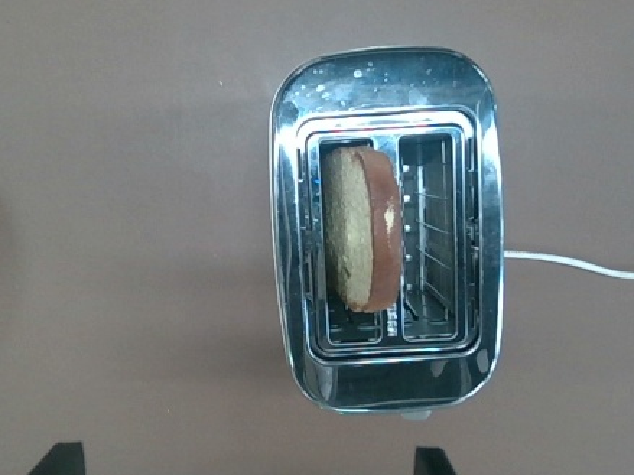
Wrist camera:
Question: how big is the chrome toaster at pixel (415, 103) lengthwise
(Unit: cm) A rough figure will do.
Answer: In real life, the chrome toaster at pixel (415, 103) is about 25 centimetres long.

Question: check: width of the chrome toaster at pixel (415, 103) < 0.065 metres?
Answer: no

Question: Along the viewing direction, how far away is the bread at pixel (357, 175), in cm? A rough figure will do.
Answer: The camera sees the bread at pixel (357, 175) at a depth of 34 centimetres.

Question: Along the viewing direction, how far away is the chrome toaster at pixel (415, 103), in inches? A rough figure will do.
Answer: The chrome toaster at pixel (415, 103) appears at a camera distance of 14 inches.

